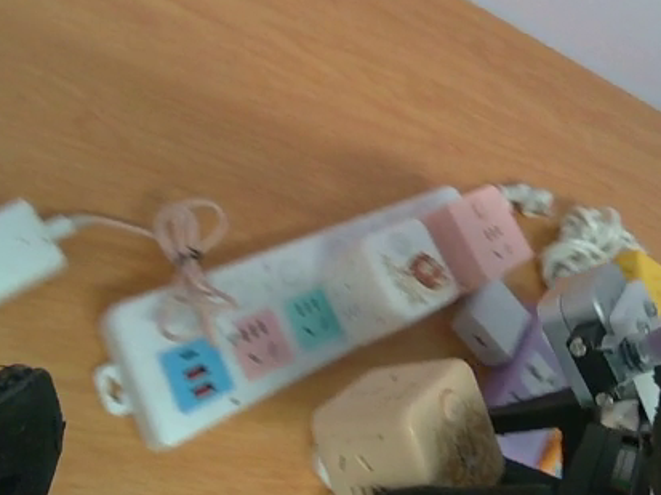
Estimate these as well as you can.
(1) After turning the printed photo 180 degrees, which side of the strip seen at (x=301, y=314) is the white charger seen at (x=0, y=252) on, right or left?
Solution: right
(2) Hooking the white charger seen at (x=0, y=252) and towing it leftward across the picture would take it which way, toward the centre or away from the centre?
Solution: away from the centre
